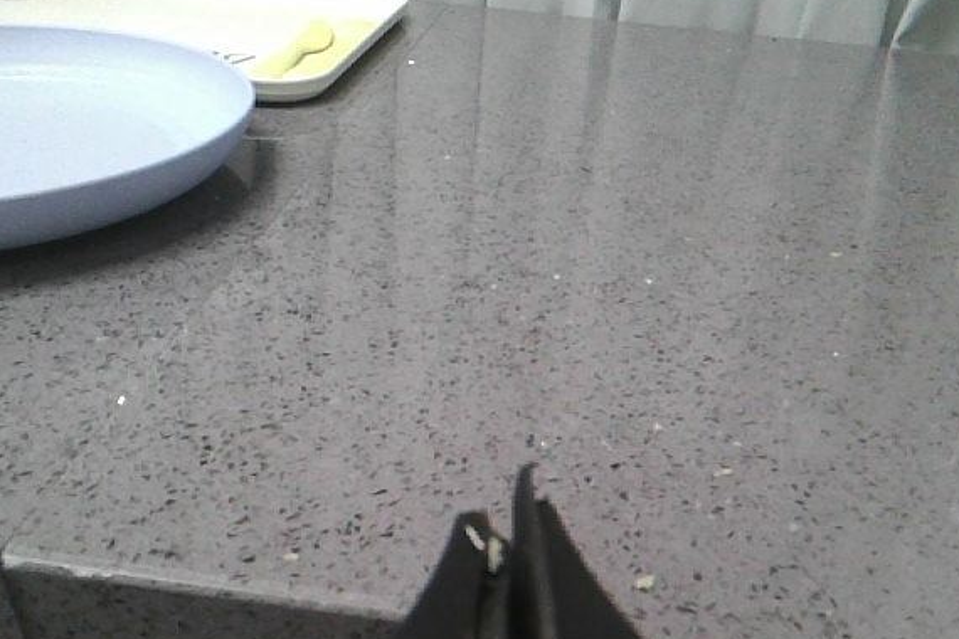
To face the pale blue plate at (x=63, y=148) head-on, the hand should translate nineteen centimetres to the left and two centimetres up.
